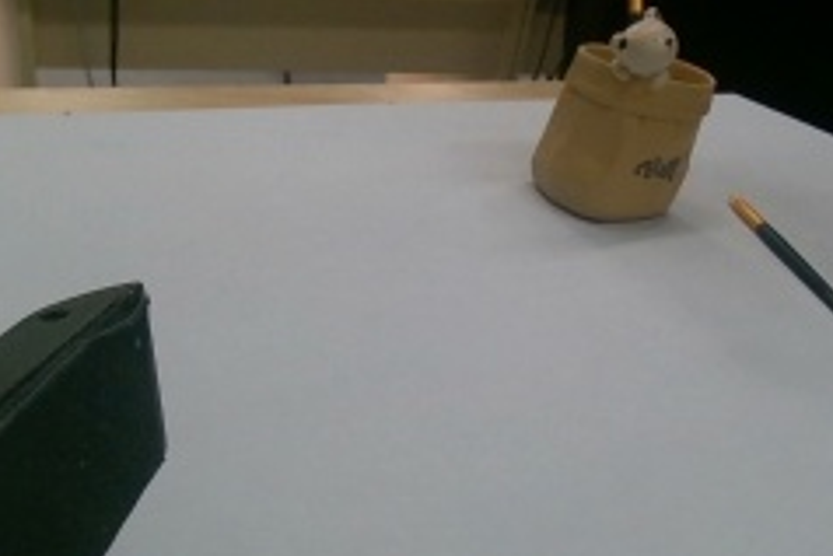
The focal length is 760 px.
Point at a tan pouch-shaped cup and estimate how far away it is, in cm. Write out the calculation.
Pixel: (610, 159)
Edge pixels: (591, 219), (638, 79)
Apparent span = sqrt((638 - 591)^2 + (219 - 79)^2) = 148 px
True span ≈ 7.2 cm
Depth = focal length * true span / apparent span = 760 * 7.2 / 148 = 37.0 cm
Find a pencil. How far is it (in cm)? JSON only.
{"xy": [740, 204], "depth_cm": 45.2}
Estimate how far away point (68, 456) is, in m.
0.07
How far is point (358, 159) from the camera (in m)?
0.41
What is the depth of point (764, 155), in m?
0.57
